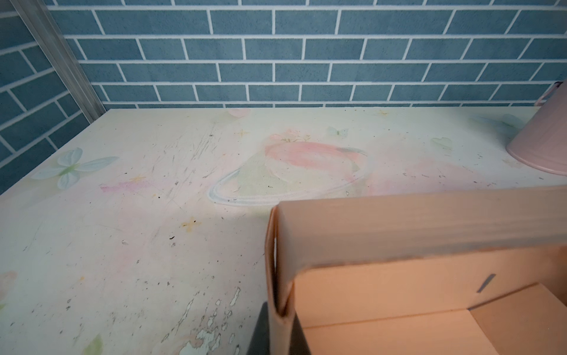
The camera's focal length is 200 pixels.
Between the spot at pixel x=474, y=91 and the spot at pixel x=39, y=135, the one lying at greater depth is the spot at pixel x=474, y=91.
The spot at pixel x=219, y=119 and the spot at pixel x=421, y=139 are 422 millimetres apart.
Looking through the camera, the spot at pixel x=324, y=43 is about 419 millimetres away.
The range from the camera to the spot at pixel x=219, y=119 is 449 millimetres.
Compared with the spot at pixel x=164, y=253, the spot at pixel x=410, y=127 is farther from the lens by 194 millimetres.
